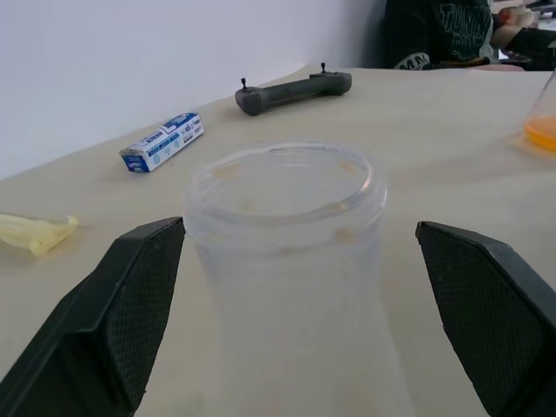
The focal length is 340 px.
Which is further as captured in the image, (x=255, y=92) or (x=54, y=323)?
(x=255, y=92)

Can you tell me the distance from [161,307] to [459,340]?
0.070 m

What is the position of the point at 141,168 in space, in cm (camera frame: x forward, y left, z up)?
(43.9, 17.4, 5.1)

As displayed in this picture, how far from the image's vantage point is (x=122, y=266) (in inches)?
2.62

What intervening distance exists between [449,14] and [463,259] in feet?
3.727

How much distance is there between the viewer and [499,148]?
368 mm

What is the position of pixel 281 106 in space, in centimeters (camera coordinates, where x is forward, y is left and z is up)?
(64.1, -0.9, 19.2)

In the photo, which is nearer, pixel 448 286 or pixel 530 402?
pixel 530 402

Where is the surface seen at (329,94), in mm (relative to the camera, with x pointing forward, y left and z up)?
(675, -106, 227)

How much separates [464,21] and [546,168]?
0.877 m

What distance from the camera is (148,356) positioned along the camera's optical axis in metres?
0.072

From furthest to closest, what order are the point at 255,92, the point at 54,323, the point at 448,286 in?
the point at 255,92 > the point at 448,286 > the point at 54,323

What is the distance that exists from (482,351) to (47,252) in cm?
34.1

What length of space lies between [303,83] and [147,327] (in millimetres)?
626

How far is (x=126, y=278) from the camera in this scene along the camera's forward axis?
64 mm

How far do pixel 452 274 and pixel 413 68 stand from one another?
1076 mm

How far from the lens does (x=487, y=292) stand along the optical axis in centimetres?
6.9

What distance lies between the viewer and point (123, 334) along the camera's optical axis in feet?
0.204

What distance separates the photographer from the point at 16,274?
11.06 inches

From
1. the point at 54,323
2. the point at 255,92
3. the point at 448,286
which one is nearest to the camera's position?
the point at 54,323

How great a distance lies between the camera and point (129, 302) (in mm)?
64

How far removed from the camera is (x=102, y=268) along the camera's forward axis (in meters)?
0.067
